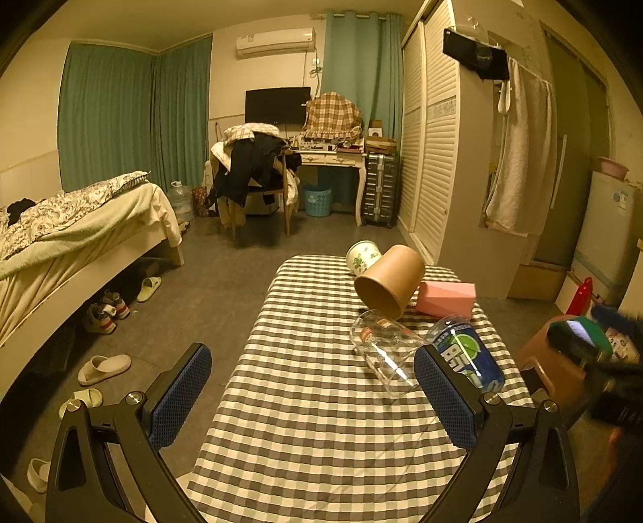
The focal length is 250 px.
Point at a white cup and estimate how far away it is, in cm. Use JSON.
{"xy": [362, 257], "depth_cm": 44.1}
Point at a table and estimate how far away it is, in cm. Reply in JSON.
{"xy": [305, 442], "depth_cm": 20.0}
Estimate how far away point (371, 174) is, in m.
2.111
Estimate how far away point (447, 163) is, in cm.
117.3
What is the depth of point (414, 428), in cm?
20.7
